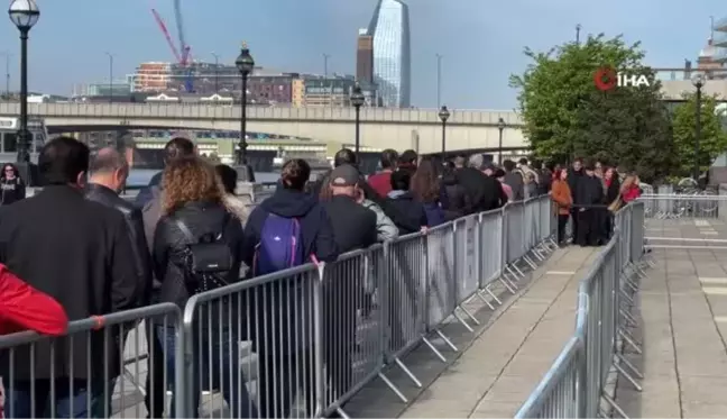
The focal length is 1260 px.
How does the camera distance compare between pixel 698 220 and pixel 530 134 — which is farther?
pixel 530 134

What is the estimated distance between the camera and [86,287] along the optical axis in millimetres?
5559

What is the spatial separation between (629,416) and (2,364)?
18.3ft

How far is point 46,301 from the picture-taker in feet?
14.7

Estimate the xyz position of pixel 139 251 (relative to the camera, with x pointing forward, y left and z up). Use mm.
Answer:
(6156, 1098, -204)

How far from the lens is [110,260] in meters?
5.66

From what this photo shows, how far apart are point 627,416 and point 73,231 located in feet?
15.6

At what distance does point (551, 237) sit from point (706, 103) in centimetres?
5068

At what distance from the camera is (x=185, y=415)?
561 centimetres

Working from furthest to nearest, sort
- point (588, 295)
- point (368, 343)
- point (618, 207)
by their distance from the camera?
point (618, 207)
point (368, 343)
point (588, 295)

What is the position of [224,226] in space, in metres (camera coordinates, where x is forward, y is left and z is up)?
(7.03, 0.78, -0.09)

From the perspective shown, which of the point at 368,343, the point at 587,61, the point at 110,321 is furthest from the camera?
the point at 587,61

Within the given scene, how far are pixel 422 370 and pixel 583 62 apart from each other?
60.5 meters

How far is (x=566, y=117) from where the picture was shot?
67.4 m

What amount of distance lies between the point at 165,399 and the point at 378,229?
185 inches

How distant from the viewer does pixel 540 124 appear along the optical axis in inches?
2771

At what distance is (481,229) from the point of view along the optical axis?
1488 cm

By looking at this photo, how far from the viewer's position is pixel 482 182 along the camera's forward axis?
59.3 ft

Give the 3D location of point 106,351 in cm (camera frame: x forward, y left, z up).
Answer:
(509, 104, -57)

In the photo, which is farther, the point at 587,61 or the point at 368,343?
the point at 587,61

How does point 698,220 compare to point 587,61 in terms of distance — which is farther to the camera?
point 587,61

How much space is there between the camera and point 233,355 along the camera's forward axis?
247 inches

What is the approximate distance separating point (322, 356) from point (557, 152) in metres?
60.7
